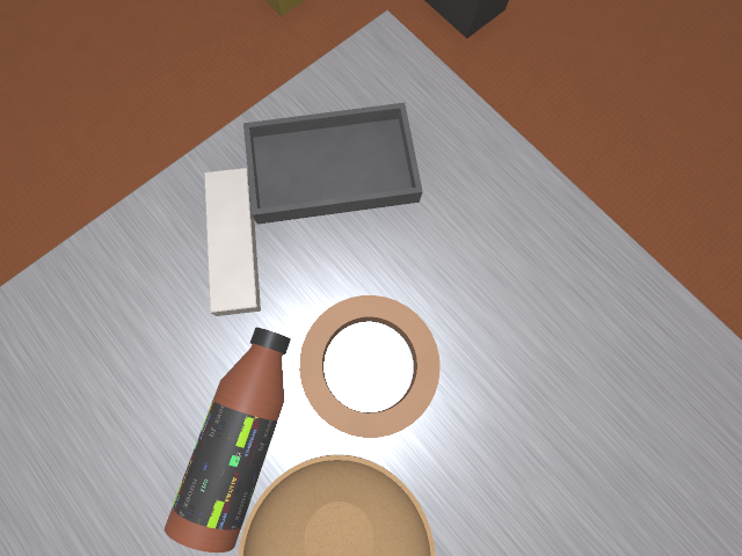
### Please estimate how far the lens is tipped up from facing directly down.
15 deg.

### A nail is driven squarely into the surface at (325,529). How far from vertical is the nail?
0 deg.

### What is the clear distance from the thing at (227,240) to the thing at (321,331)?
5 centimetres.

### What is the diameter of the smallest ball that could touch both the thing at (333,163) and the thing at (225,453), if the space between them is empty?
10 centimetres.

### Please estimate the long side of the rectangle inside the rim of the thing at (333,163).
14 centimetres.

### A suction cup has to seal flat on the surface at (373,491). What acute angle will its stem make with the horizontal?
50 deg.

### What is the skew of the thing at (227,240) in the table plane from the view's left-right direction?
83 deg.

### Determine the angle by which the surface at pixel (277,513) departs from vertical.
44 deg.

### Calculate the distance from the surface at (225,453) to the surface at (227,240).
17 centimetres.

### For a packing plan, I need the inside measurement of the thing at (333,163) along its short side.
8 centimetres.

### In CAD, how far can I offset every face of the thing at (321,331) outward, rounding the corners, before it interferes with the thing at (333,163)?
9 centimetres.

